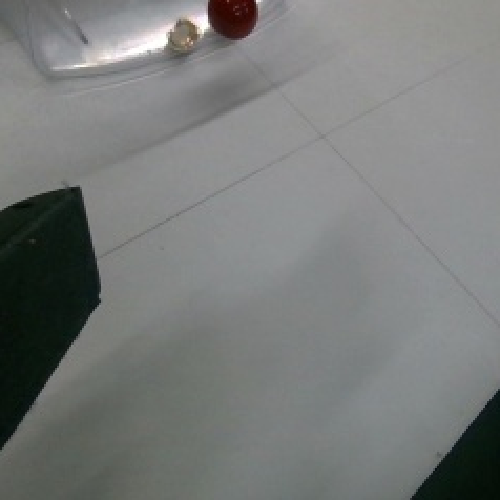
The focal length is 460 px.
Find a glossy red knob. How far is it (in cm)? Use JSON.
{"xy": [238, 26], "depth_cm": 15.6}
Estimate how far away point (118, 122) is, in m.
0.160
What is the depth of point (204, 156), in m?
0.162
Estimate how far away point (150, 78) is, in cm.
17.3
